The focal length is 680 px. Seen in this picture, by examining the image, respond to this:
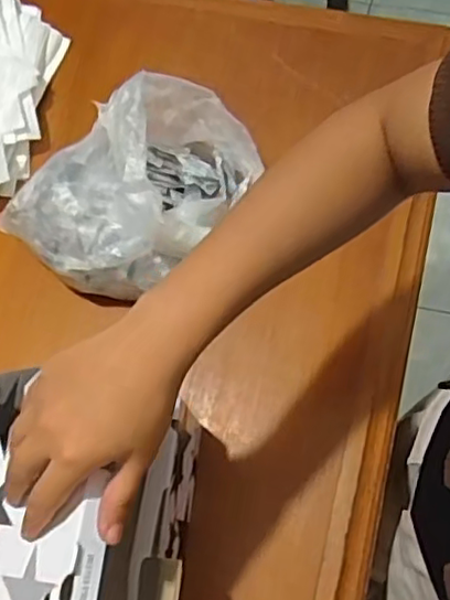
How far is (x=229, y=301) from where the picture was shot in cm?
38.3

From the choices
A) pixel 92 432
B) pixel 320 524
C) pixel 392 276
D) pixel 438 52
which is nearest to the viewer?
pixel 92 432

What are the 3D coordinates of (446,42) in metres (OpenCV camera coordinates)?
(0.237, -0.275, 0.726)

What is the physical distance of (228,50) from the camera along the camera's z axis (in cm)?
73.3

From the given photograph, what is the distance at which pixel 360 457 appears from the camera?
0.563 metres

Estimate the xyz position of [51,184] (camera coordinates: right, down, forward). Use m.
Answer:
(-0.149, -0.099, 0.613)

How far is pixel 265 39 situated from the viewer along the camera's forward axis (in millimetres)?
740

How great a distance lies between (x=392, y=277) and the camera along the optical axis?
0.609m

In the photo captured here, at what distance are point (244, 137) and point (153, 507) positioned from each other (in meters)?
0.345

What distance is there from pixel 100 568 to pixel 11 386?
0.164m

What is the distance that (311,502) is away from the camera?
55.3cm

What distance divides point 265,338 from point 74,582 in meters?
0.283

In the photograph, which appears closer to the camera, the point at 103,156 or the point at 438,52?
the point at 103,156

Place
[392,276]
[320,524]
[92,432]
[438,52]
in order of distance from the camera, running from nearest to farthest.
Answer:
[92,432] → [320,524] → [392,276] → [438,52]

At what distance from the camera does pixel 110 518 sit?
0.395 m

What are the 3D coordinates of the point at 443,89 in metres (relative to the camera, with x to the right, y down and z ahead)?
(0.110, -0.105, 0.340)

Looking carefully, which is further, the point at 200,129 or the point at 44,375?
the point at 200,129

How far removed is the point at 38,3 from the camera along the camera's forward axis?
0.795m

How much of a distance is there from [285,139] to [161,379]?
41.9 cm

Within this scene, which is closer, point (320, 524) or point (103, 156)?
point (320, 524)

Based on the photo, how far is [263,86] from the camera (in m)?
0.716

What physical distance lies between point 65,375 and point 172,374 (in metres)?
0.063

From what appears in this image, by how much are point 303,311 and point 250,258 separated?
9.20 inches
